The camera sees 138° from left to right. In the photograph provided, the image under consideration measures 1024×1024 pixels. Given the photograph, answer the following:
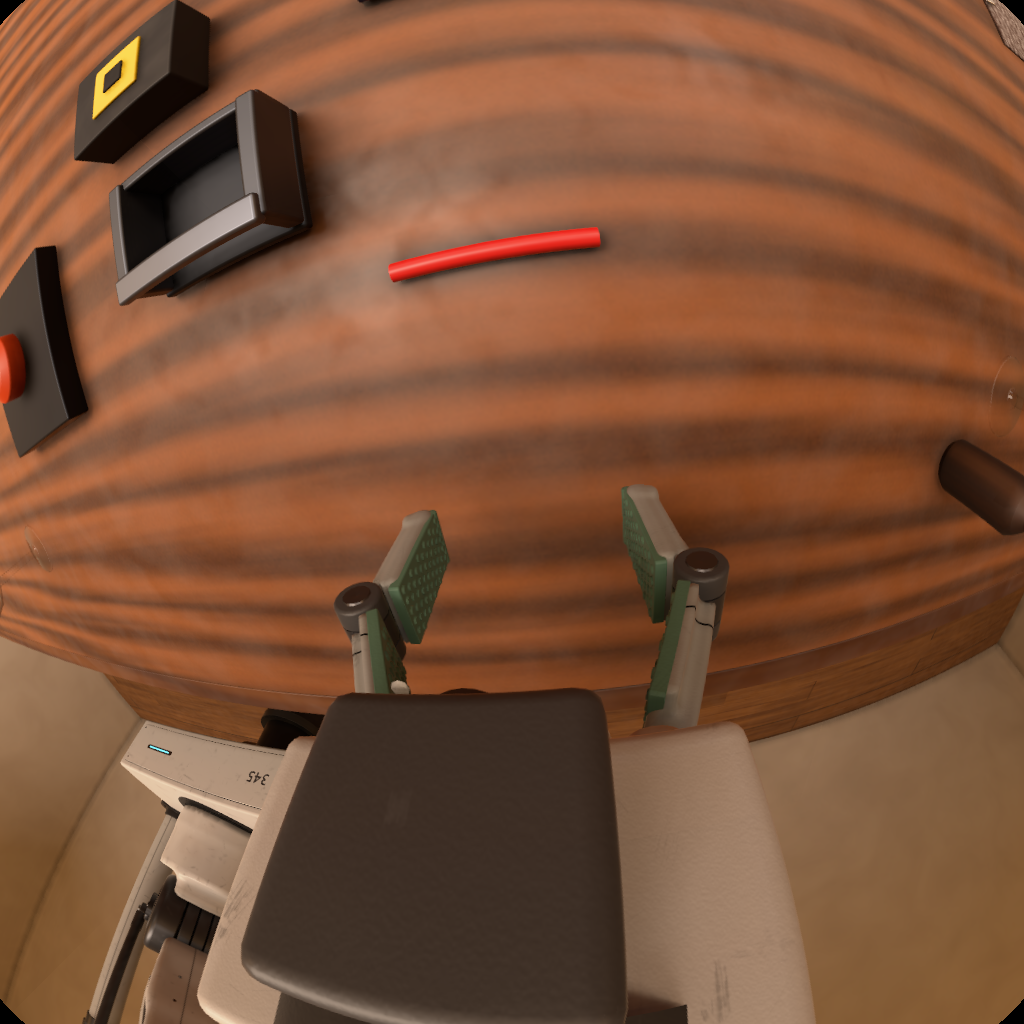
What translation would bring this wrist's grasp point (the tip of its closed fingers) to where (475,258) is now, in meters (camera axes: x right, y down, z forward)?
(-0.022, -0.115, -0.003)

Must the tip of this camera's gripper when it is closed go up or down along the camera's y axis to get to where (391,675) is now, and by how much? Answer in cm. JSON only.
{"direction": "down", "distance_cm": 2.9}

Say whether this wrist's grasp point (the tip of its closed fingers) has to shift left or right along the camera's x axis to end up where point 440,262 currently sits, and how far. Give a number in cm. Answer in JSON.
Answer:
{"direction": "left", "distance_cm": 3.7}

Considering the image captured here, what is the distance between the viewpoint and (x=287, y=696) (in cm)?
32.1

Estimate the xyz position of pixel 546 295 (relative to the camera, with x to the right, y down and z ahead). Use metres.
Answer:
(0.015, -0.094, 0.169)

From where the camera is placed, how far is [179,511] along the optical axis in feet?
0.768

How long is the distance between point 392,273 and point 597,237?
88 millimetres

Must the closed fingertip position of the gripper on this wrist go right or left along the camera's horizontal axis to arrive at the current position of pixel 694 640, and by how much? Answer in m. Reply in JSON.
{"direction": "right", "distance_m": 0.036}

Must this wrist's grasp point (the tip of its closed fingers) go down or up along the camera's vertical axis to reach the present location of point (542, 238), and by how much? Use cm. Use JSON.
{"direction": "up", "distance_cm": 12.1}

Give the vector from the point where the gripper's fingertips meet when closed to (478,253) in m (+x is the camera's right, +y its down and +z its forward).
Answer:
(-0.021, -0.116, -0.004)

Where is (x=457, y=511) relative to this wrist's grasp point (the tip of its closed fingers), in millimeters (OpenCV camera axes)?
(-36, -10, 64)

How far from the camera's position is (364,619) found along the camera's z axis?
0.110 meters

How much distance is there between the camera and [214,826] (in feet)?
1.126

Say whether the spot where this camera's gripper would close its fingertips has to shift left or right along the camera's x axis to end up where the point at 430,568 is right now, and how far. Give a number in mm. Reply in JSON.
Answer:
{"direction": "left", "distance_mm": 36}

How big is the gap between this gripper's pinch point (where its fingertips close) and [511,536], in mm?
70

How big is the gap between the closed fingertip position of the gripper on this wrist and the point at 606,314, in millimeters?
103

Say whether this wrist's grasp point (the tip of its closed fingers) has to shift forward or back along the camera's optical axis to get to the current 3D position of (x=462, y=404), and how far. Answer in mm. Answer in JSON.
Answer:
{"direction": "forward", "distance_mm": 37}

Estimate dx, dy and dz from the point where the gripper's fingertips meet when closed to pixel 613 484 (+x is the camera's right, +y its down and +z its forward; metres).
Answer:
(0.044, -0.023, 0.052)
